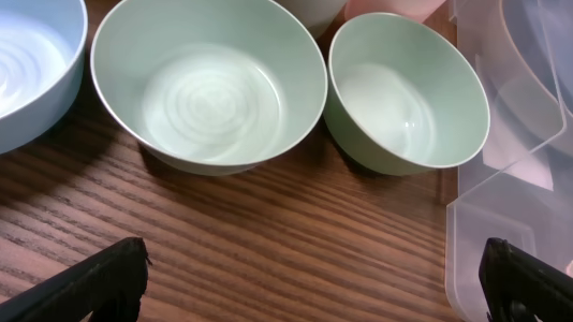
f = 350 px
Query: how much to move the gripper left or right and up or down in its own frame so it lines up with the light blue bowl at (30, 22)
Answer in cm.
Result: 16.5 cm left, then 4.2 cm up
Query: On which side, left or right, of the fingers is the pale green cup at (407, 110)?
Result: Right
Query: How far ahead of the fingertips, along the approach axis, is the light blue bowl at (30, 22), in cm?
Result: 13.6 cm
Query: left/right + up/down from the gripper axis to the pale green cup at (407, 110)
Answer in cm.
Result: 7.1 cm right, then 3.2 cm down
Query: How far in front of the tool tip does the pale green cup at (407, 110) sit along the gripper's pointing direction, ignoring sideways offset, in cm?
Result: 18.2 cm
